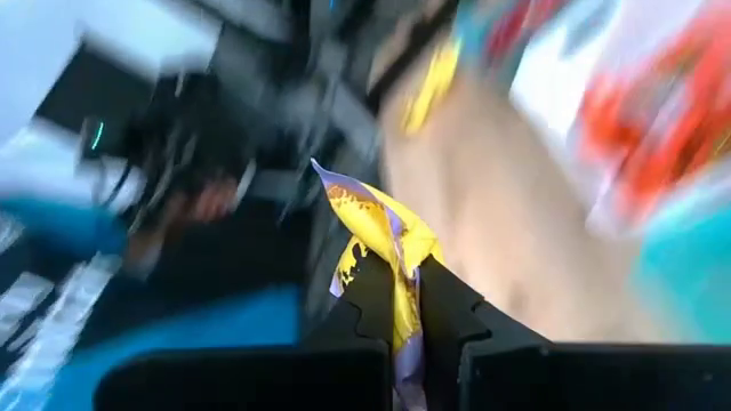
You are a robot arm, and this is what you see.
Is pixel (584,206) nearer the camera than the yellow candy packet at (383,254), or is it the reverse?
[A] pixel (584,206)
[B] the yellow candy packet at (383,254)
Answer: B
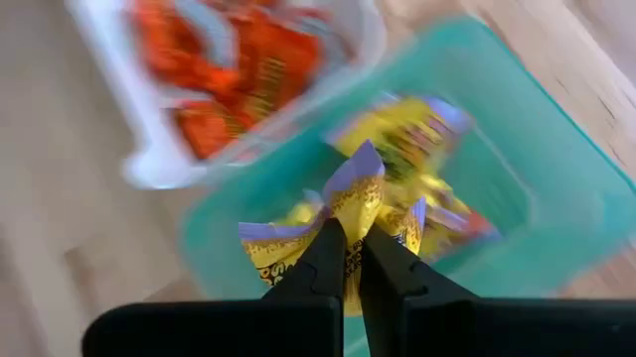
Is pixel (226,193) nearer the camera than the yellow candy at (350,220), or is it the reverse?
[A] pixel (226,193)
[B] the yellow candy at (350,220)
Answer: B
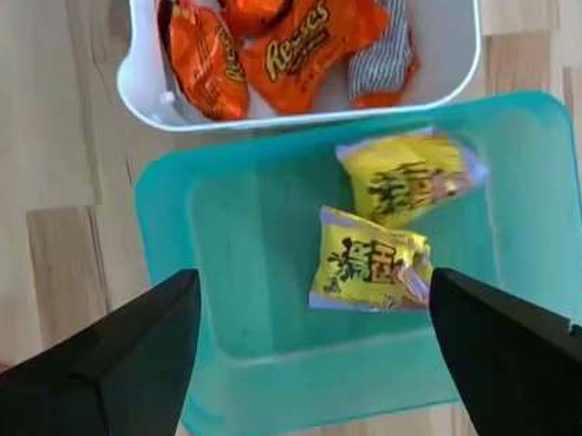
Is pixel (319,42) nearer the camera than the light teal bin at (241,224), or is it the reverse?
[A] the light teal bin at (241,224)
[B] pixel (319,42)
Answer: B
